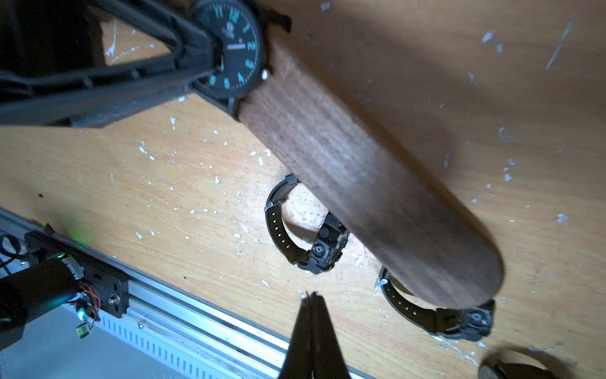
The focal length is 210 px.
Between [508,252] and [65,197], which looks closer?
[508,252]

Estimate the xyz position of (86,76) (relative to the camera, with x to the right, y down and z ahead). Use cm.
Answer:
(-8.0, -3.7, 7.6)

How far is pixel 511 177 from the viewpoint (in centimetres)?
15.8

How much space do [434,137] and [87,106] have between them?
0.204 meters

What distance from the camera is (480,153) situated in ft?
0.526

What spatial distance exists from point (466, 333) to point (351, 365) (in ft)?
0.451

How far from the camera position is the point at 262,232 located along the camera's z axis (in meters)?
0.228

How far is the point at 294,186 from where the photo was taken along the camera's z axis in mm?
206

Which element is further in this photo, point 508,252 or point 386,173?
point 508,252

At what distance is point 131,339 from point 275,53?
435 mm

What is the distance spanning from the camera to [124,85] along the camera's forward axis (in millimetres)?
84

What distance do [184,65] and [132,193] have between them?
0.823 feet

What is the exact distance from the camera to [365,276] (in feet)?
0.675

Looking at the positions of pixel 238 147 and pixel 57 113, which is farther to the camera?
pixel 238 147

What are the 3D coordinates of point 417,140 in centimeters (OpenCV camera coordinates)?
(8.8, -3.5, 17.0)

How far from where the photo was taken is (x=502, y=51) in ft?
0.476

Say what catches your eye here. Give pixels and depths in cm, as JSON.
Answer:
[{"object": "watch", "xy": [234, 49], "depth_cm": 9.7}, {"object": "stand", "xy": [360, 171], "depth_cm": 10.7}]

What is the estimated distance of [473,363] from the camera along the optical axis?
19.5cm
